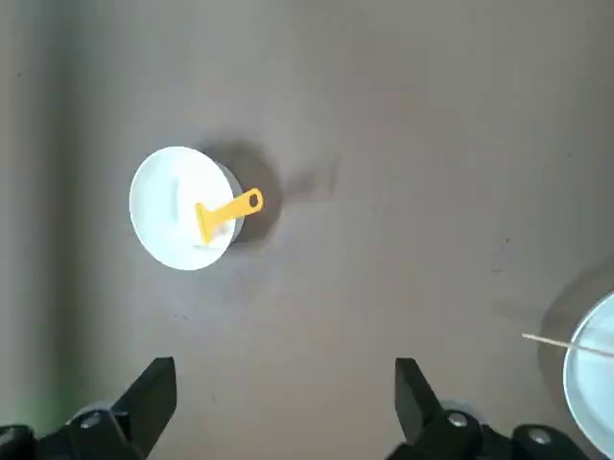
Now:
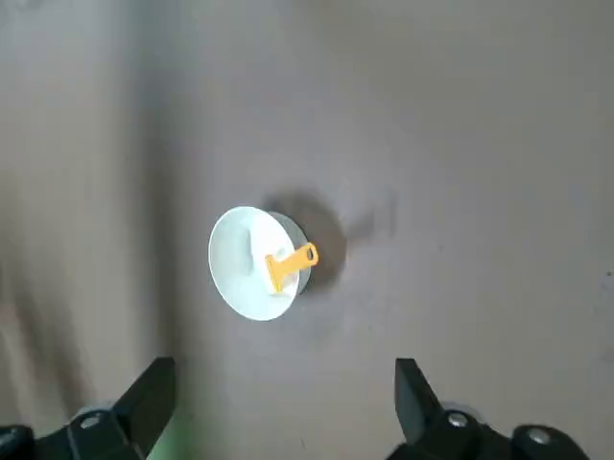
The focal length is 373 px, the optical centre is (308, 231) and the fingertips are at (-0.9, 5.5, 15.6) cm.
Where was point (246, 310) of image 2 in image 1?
[167, 259]
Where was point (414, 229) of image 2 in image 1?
[352, 191]
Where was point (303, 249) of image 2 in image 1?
[246, 195]
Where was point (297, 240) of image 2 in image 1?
[234, 188]
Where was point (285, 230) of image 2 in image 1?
[224, 175]
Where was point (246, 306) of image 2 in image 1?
[167, 254]
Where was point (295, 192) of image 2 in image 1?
[234, 139]
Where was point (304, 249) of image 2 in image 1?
[247, 195]
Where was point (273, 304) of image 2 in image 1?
[199, 255]
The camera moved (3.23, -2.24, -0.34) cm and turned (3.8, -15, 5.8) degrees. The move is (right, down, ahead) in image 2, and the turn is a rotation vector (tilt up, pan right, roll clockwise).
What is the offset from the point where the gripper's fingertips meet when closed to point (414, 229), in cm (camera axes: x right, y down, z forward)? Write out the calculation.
Same point in image 1: (352, 191)
Lens distortion: small
Corrected for the turn = (352, 191) rotated by (-3.8, 15, -5.8) degrees = (453, 204)
Parallax in x = 453 - 414 = 39 px
Pixels from centre = 453 - 308 = 145 px
Depth = (focal length * move right - pixels from centre * move ahead) / parallax = (373 * 3.23 - 145 * (-0.34)) / 39 = (1204.79 - (-49.3)) / 39 = 1254.09 / 39 = 32.2 cm
Right of the camera = (x - centre x) * depth / focal length = (414 - 308) * 32.2 / 373 = 9.2 cm
Down from the camera = (y - centre y) * depth / focal length = (229 - 231) * 32.2 / 373 = -0.2 cm
Offset = (right, down, depth) - fingertips = (9.2, -0.2, 32.2) - (-0.9, 5.5, 15.6) = (10.1, -5.7, 16.6) cm
Between the fingers? no
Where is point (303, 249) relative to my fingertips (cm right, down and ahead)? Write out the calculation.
Same point in image 1: (246, 195)
Lens distortion: small
Corrected for the turn = (246, 195) rotated by (-3.8, 15, -5.8) degrees = (342, 222)
Parallax in x = 342 - 303 = 39 px
Pixels from centre = 342 - 308 = 34 px
Depth = (focal length * move right - pixels from centre * move ahead) / parallax = (373 * 3.23 - 34 * (-0.34)) / 39 = (1204.79 - (-11.56)) / 39 = 1216.35 / 39 = 31.2 cm
Right of the camera = (x - centre x) * depth / focal length = (303 - 308) * 31.2 / 373 = -0.4 cm
Down from the camera = (y - centre y) * depth / focal length = (249 - 231) * 31.2 / 373 = 1.5 cm
Offset = (right, down, depth) - fingertips = (-0.4, 1.5, 31.2) - (-0.9, 5.5, 15.6) = (0.5, -4.0, 15.6) cm
Between the fingers? no
